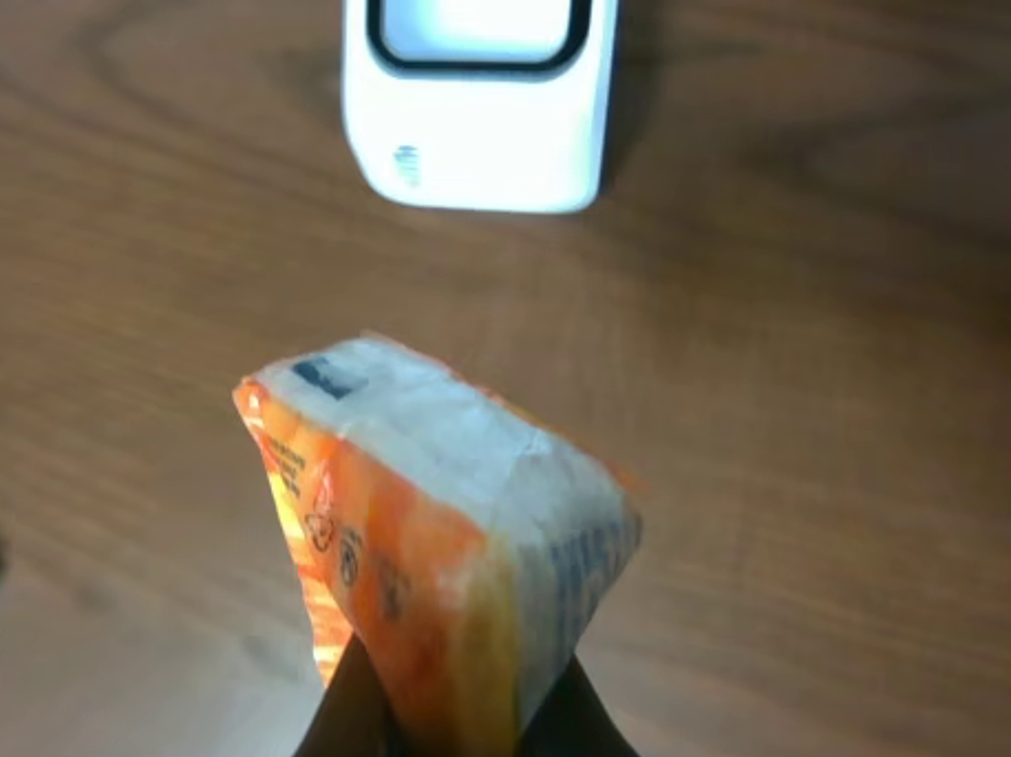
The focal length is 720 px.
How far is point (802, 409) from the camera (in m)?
0.262
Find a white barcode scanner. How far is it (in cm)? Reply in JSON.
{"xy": [475, 76], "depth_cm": 22.9}
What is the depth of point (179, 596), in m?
0.302
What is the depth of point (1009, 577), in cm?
24.5
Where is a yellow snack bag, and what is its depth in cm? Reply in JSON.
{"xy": [462, 526], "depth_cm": 6.7}
